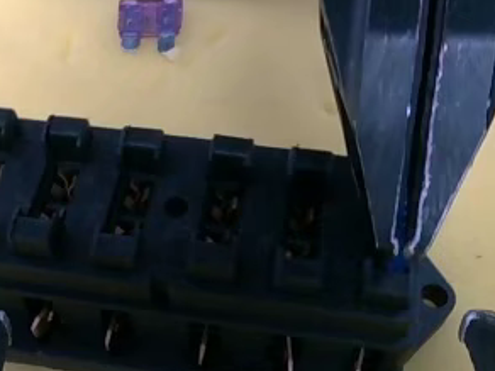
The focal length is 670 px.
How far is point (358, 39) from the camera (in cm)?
9.9
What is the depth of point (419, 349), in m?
0.15
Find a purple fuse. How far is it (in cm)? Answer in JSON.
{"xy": [143, 16], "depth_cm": 20.2}
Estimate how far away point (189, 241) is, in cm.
12.9
